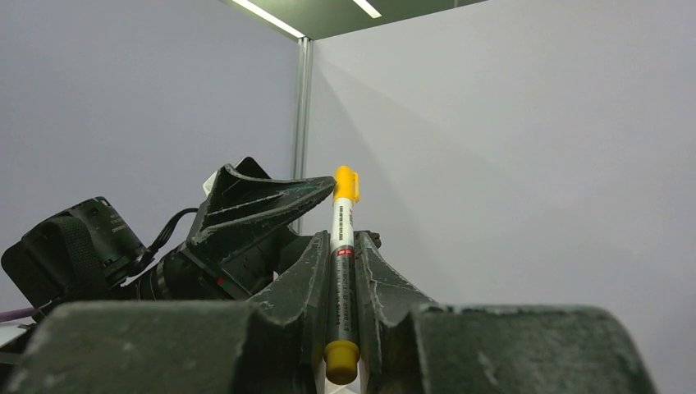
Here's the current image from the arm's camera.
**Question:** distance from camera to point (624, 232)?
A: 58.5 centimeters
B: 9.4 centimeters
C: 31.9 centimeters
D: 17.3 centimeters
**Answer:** A

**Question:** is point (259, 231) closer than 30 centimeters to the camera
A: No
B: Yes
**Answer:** B

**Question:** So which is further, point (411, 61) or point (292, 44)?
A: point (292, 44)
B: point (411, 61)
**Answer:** A

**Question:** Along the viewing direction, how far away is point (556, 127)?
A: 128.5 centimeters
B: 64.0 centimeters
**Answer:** B

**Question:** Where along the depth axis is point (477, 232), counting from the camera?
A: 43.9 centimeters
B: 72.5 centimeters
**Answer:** B

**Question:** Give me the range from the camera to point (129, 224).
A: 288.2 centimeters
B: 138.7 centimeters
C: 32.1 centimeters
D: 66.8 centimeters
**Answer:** D

